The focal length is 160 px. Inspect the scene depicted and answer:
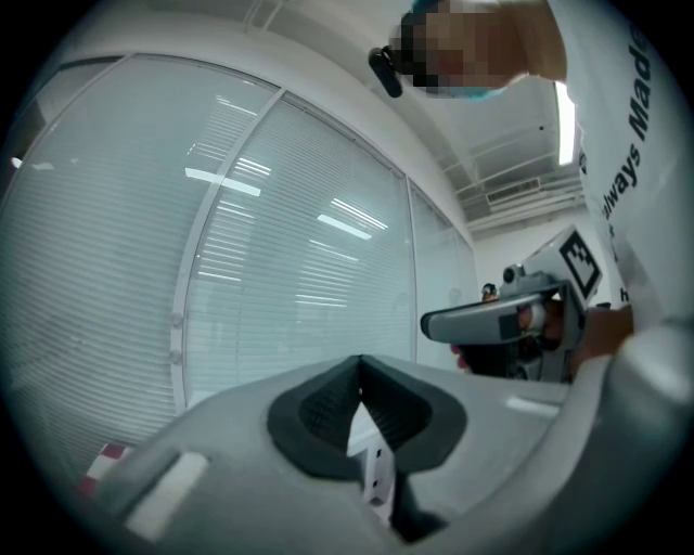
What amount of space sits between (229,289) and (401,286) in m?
0.90

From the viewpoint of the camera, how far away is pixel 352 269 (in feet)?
2.49

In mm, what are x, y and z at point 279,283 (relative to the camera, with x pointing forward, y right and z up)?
(530, -240, -23)

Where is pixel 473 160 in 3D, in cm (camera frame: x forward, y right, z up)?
(190.6, 196.3, 184.4)

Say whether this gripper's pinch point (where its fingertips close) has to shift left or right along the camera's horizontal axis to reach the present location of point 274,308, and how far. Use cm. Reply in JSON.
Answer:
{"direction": "left", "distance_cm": 25.5}

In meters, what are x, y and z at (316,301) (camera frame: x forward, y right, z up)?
(0.612, -0.128, -0.097)

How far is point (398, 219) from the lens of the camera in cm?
110.1

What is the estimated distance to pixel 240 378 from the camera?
0.39 m

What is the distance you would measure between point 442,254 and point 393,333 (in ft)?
3.76

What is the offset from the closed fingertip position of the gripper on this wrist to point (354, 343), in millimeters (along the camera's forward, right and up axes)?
(591, 11, -244)

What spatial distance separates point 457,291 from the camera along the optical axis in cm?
174.0

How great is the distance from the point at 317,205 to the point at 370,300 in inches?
20.24

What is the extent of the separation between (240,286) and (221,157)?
0.48 m

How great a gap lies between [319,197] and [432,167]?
2139mm

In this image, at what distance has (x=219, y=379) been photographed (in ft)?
1.17

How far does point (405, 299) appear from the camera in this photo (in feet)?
3.32

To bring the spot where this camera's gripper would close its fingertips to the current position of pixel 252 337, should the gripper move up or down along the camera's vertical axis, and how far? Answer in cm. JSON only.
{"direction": "down", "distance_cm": 13.5}

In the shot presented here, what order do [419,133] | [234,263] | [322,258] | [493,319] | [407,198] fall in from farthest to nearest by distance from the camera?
[419,133], [407,198], [322,258], [234,263], [493,319]

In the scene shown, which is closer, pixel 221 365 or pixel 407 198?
pixel 221 365

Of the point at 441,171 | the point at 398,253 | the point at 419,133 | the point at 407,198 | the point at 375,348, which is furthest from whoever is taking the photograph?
the point at 441,171

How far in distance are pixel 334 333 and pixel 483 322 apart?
601mm

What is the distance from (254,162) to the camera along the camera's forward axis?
0.51 metres

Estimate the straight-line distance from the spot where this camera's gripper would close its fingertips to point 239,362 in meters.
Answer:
0.49

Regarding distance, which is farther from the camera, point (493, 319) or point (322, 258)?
point (322, 258)

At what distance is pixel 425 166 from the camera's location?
1741 mm

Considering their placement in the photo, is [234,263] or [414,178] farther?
[414,178]

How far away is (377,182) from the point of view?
1.02 meters
